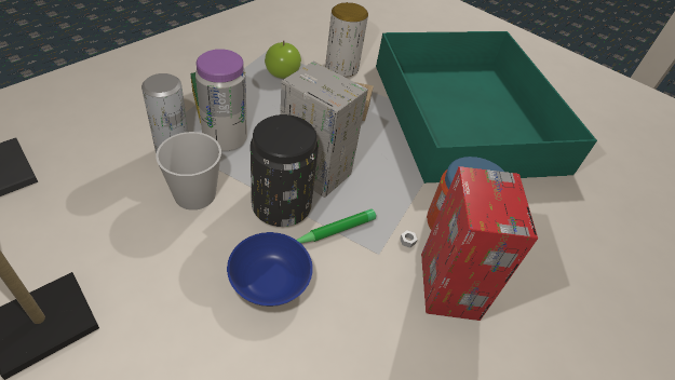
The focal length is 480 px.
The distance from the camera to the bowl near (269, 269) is 602 millimetres.
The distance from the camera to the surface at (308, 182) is 606 millimetres.
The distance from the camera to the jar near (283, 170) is 565 millimetres.
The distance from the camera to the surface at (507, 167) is 751 millimetres.
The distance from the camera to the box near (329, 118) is 595 millimetres.
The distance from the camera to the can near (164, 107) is 624 millimetres.
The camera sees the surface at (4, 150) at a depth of 666 millimetres.
